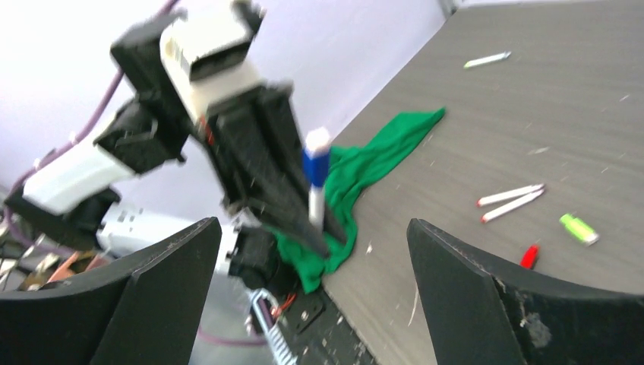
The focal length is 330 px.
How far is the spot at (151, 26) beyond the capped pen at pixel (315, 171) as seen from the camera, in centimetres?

Approx. 6 centimetres

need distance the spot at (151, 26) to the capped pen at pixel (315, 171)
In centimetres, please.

Approx. 18 centimetres

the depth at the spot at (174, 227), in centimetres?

Approx. 49 centimetres

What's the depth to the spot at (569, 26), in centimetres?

Approx. 57 centimetres

